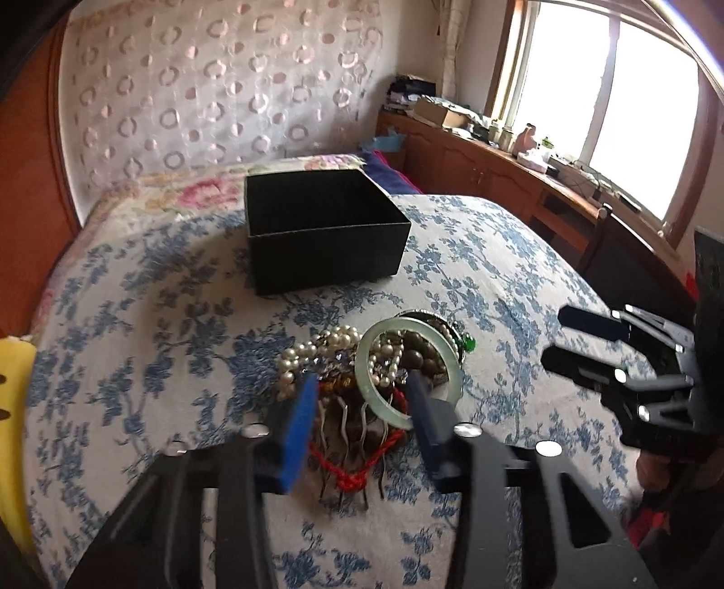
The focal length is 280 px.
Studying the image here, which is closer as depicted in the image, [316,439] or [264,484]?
[264,484]

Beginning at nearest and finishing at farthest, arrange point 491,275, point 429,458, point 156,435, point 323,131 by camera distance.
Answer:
1. point 429,458
2. point 156,435
3. point 491,275
4. point 323,131

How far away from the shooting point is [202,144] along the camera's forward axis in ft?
4.791

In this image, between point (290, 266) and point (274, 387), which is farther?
point (290, 266)

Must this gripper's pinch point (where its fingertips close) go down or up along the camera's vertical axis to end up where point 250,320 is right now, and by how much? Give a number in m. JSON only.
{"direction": "up", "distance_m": 0.026}

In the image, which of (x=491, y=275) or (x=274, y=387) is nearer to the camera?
(x=274, y=387)

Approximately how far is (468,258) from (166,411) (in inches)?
12.57

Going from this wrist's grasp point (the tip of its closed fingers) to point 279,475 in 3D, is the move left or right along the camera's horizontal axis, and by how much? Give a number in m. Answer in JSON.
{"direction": "left", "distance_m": 0.021}

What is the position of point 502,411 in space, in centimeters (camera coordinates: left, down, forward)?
(-10.2, 7.5, 17.4)

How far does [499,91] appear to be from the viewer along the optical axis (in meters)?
1.322

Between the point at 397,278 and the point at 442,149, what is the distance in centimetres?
163.9

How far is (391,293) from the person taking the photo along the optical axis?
0.239 metres

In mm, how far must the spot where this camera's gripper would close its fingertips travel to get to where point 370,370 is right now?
23

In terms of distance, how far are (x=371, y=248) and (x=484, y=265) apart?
153 mm

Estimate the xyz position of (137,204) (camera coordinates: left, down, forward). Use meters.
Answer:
(0.913, -0.422, 0.801)

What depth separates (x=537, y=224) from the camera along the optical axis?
3.905 feet

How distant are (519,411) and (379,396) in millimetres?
119

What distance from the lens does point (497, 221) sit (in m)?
0.392

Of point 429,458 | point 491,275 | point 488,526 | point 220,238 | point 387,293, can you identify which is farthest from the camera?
point 491,275

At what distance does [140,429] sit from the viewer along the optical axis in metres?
0.122

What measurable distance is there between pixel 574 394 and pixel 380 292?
20.5 centimetres

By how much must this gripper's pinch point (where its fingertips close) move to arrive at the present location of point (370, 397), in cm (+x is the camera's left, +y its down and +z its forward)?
(-0.5, 1.2, 1.0)

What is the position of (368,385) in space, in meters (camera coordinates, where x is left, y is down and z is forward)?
(-0.003, 0.040, 0.143)

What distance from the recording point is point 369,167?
1.270m

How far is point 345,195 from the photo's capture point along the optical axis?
298 millimetres

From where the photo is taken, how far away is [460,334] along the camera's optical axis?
0.214m

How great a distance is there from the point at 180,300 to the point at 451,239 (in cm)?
30.0
